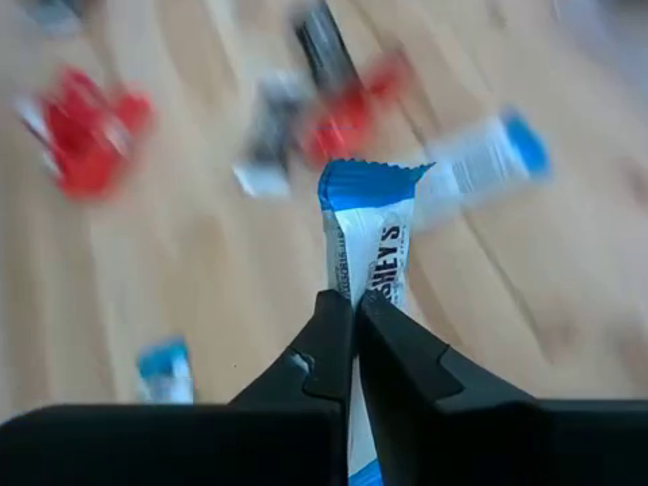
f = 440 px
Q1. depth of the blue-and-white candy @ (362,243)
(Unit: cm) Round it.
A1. 10 cm

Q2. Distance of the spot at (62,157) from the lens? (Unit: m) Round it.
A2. 0.30 m

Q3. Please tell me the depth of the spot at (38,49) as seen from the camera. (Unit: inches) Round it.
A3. 15 in

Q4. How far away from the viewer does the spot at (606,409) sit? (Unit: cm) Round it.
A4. 4 cm

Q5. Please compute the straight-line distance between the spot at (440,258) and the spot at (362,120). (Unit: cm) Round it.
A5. 9 cm

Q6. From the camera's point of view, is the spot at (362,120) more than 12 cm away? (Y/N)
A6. Y

